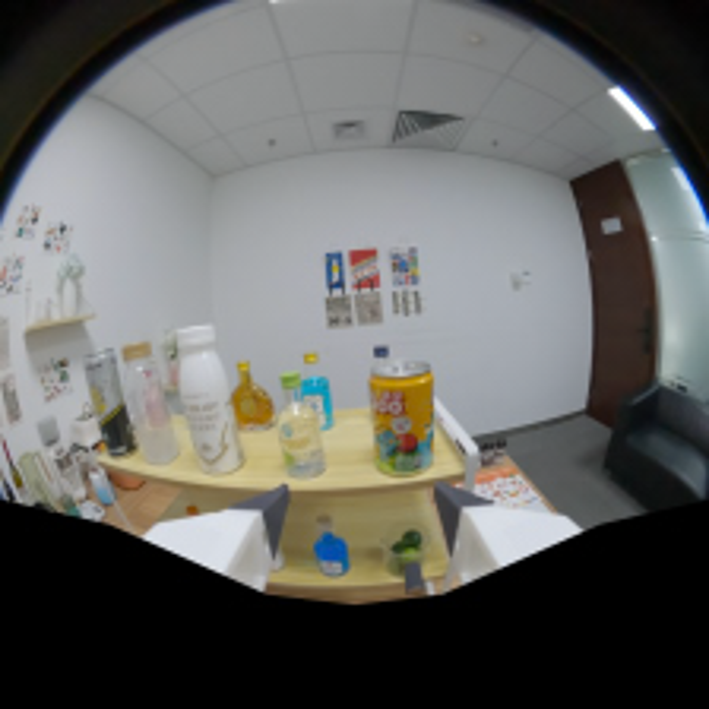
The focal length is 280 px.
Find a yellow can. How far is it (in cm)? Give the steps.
Location: (403, 419)
Edge pixels: (375, 417), (432, 417)
Apparent size = 432 - 375 = 57 px
Real size ≈ 4.7 cm
Distance from the camera = focal length × real size / apparent size = 280 × 4.7 / 57 = 23.1 cm
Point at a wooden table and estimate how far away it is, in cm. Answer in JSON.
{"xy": [340, 470], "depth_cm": 24.8}
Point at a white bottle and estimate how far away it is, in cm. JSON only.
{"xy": [207, 403], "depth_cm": 22.7}
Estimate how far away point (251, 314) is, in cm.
202.0
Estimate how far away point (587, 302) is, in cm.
197.6
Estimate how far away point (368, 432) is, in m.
0.330
